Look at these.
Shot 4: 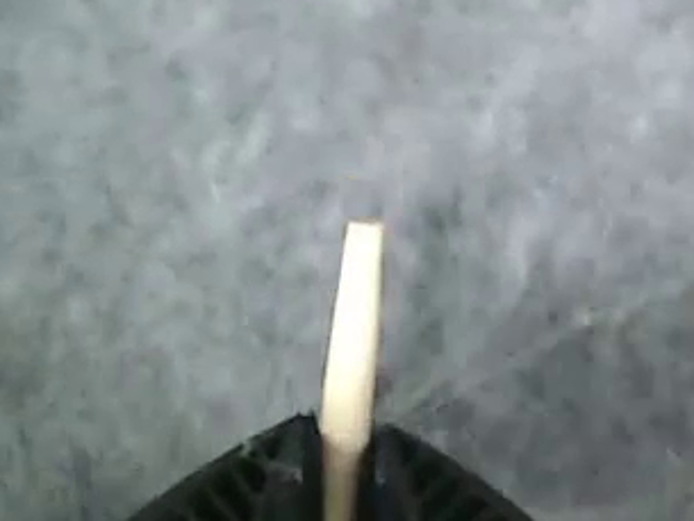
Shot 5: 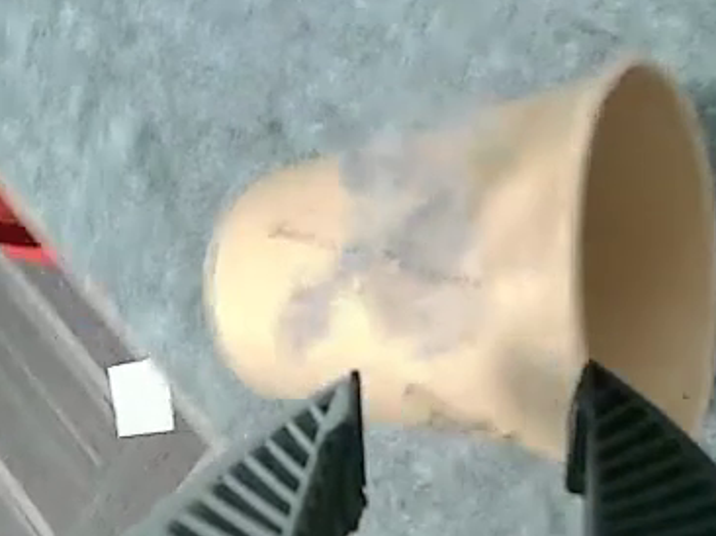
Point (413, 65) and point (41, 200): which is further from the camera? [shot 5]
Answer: Probably point (41, 200).
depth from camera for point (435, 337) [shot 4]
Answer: 13.5 cm.
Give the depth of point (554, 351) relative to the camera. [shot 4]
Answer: Its depth is about 13.4 cm.
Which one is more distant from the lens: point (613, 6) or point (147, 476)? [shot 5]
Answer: That's point (147, 476).
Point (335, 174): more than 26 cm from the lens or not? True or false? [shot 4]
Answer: false
